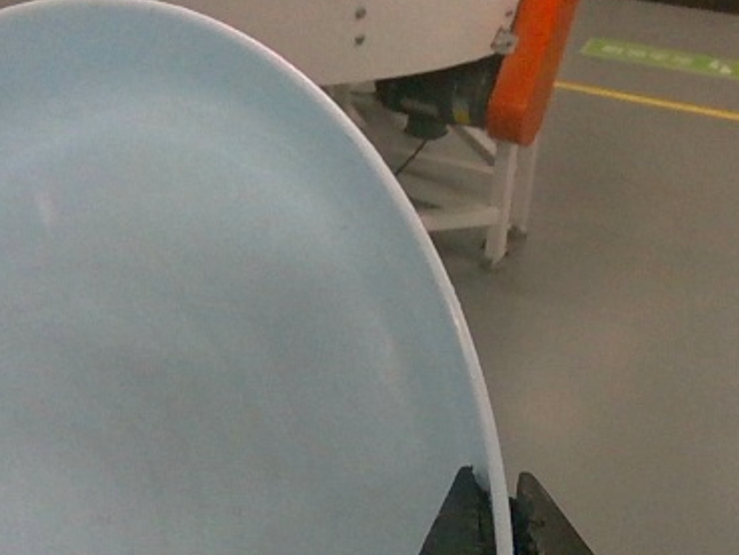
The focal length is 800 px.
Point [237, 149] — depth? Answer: 134 millimetres
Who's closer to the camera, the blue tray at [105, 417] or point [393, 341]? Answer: point [393, 341]
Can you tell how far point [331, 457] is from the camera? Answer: 118 millimetres
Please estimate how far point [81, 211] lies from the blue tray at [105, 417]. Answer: 38 millimetres
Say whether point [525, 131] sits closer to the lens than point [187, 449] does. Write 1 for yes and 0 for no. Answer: 0
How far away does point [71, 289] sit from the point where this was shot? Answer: 148 millimetres
